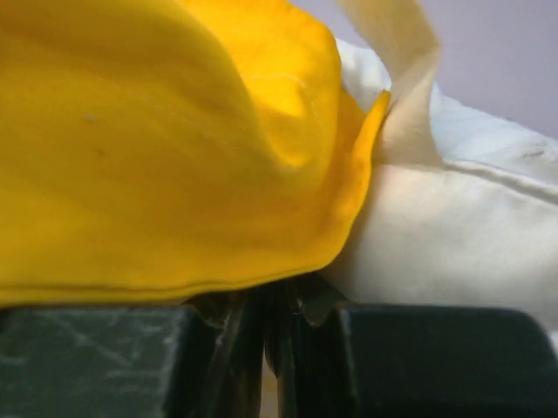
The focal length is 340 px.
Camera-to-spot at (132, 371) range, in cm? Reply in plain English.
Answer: The spot at (132, 371) appears at a camera distance of 3.0 cm.
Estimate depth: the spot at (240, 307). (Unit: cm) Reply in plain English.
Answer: The spot at (240, 307) appears at a camera distance of 7.6 cm.
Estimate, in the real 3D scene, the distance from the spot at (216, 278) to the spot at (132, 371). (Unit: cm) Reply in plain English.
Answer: Measured point to point, the spot at (216, 278) and the spot at (132, 371) are 5.2 cm apart.
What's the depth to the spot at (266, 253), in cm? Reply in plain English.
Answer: The distance between the lens and the spot at (266, 253) is 9.2 cm.
